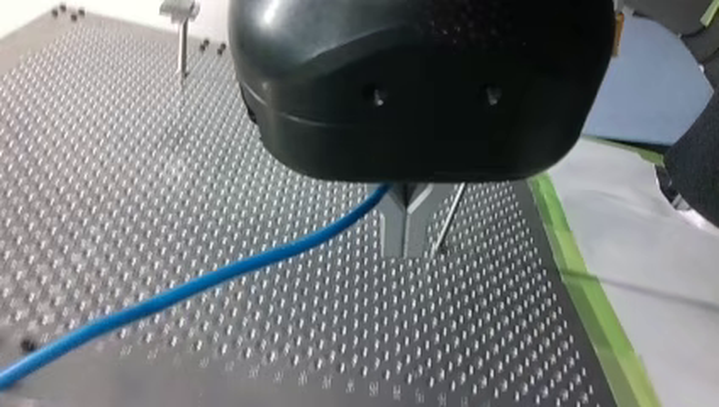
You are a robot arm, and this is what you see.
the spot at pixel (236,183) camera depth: 60.9 centimeters
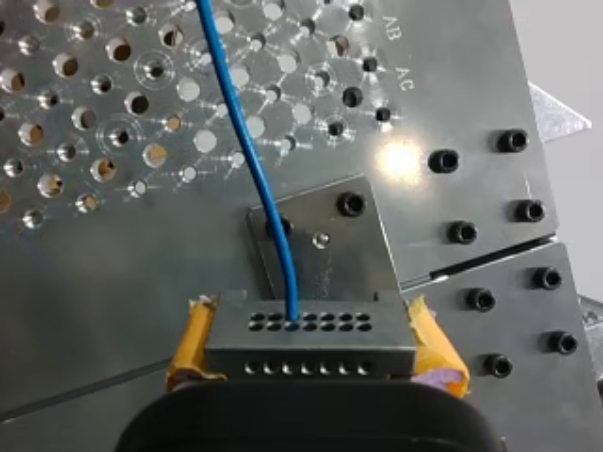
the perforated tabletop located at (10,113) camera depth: 20.9 centimeters
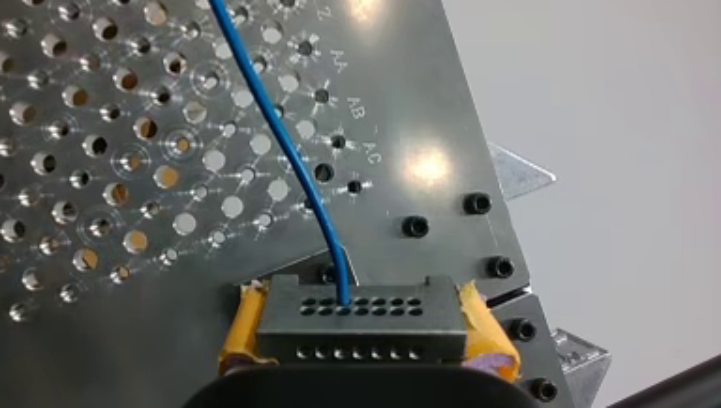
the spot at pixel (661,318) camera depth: 30.5 centimeters
